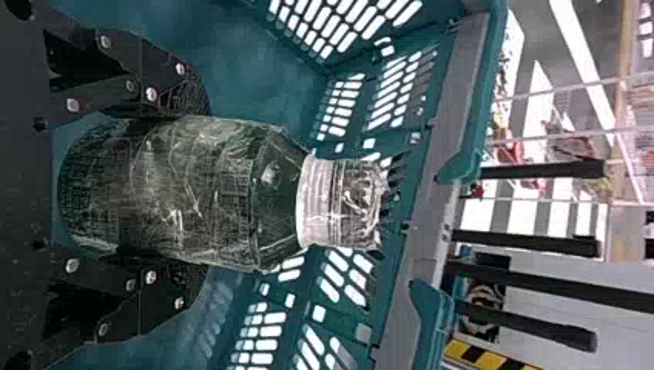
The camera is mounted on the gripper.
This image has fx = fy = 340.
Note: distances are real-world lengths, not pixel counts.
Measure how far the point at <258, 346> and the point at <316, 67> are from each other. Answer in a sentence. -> The direct distance between the point at <258, 346> and the point at <316, 67> works out to 34.7 cm.
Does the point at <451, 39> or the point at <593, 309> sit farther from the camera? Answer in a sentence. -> Of the point at <451, 39> and the point at <593, 309>, the more distant from the viewpoint is the point at <593, 309>.
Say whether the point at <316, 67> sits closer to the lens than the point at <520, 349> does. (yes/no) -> Yes
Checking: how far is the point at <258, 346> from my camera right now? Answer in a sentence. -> Looking through the camera, the point at <258, 346> is about 34.5 cm away.
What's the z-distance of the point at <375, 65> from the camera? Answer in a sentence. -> The distance between the camera and the point at <375, 65> comes out to 39.3 cm.
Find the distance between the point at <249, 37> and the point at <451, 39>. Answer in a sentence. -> From the point at <249, 37> to the point at <451, 39> it is 22.9 cm.
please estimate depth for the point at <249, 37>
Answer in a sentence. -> The camera sees the point at <249, 37> at a depth of 39.6 cm.
